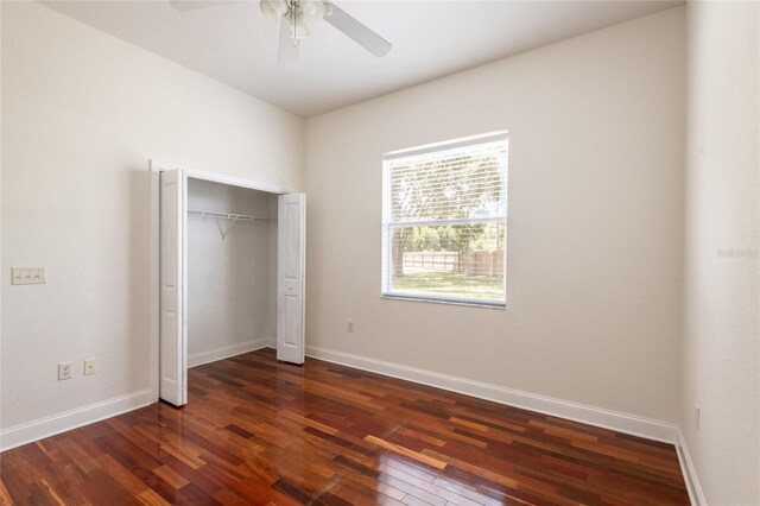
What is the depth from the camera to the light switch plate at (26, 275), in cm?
245.1
